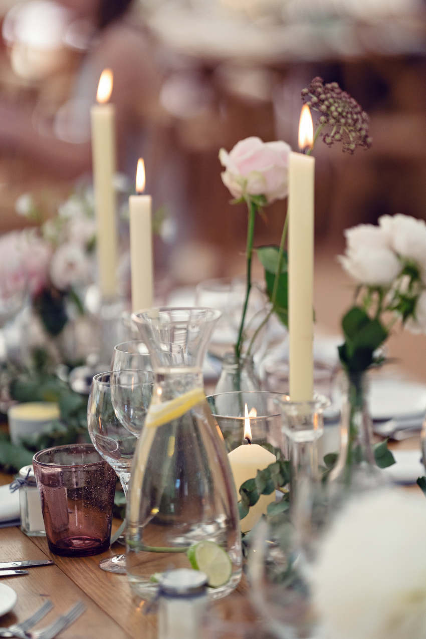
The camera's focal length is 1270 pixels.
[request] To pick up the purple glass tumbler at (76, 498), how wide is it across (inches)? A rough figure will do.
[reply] 3 inches
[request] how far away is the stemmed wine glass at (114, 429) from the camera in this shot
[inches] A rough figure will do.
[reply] 47 inches
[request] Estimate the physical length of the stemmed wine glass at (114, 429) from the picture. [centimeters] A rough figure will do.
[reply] 19 centimeters
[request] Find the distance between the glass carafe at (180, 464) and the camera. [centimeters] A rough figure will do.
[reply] 107 centimeters
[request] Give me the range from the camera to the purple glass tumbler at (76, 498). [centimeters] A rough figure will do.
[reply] 120 centimeters
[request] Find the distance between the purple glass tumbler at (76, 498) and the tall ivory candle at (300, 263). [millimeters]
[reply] 319 millimeters
